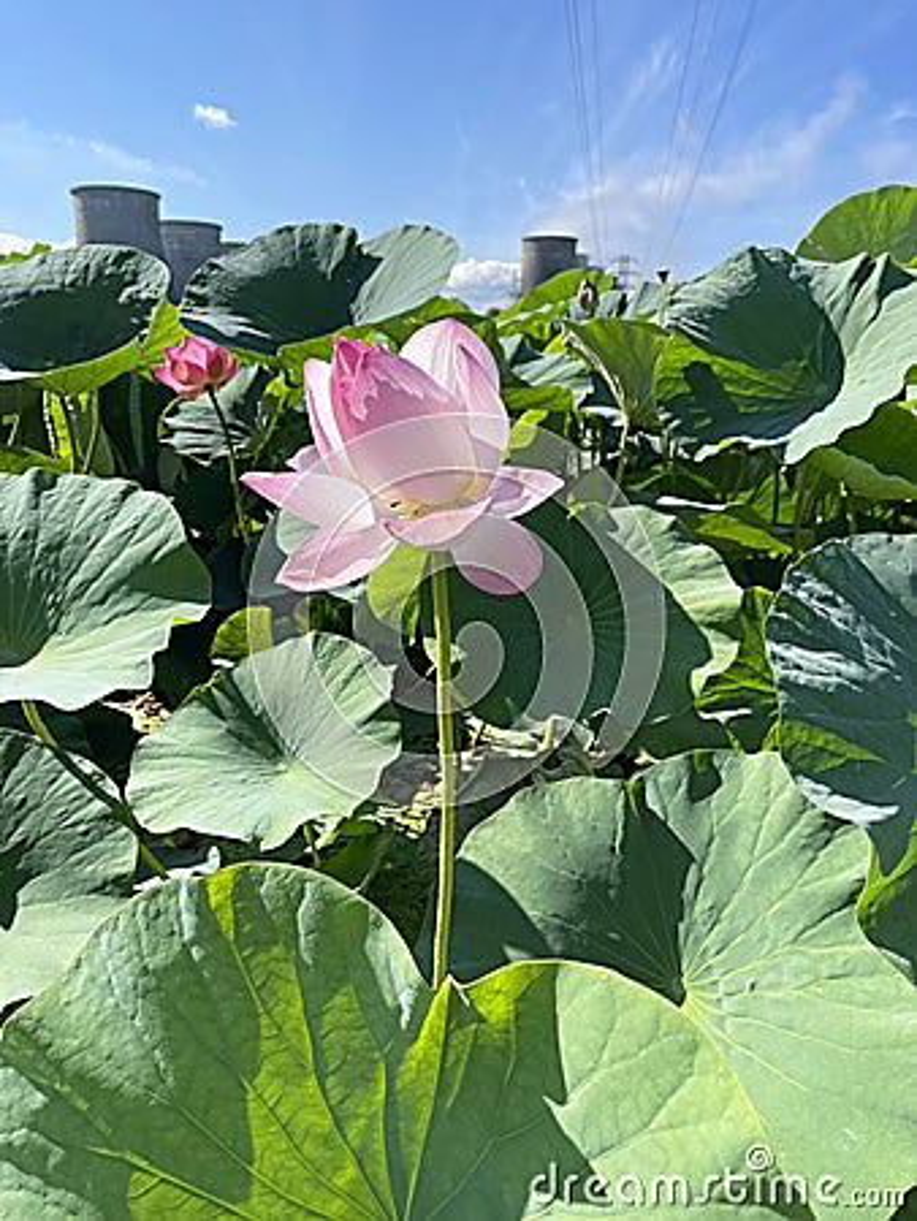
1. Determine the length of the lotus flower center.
around 6.7 cm
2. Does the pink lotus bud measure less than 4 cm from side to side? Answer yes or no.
No.
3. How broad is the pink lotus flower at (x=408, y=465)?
It measures about 18.8 cm.
